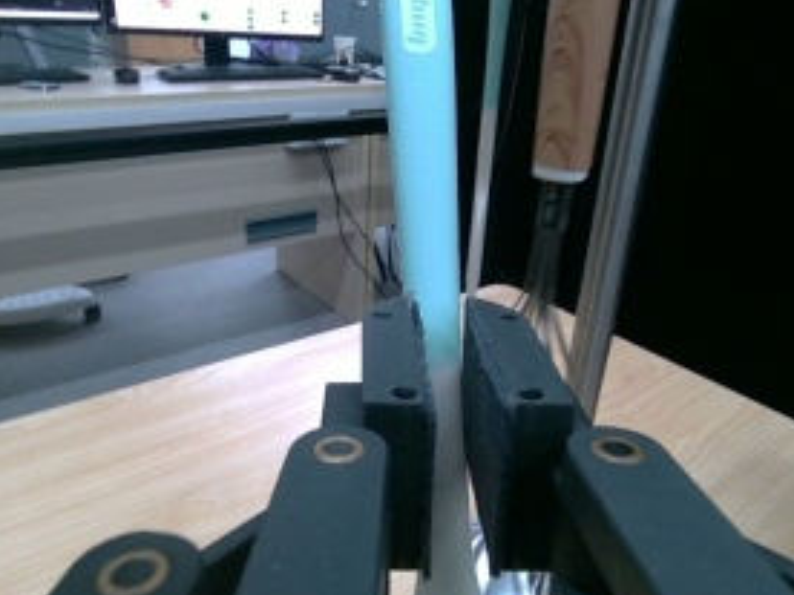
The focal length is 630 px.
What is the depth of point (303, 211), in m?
1.709
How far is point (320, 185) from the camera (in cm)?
170.7
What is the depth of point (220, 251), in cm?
162.5
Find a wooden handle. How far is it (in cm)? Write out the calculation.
Position in the image: (573, 73)
Opposite edges: (542, 70), (604, 79)
Size in the image = sqrt((604 - 542)**2 + (79 - 70)**2) = 63 px
True size ~ 2.1 cm
Depth = focal length * true size / size in the image = 630 * 2.1 / 63 = 21.0 cm
